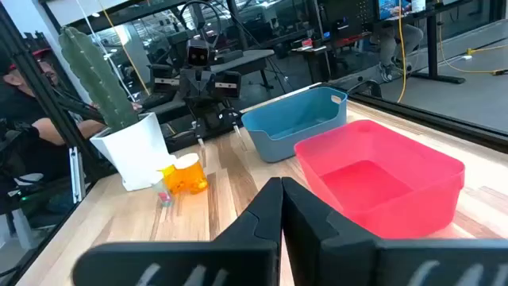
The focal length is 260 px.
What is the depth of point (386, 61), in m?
3.108
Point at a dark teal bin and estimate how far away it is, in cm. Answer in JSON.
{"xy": [302, 115], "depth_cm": 61.3}
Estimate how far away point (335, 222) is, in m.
0.067
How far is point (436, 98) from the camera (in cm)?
247.9
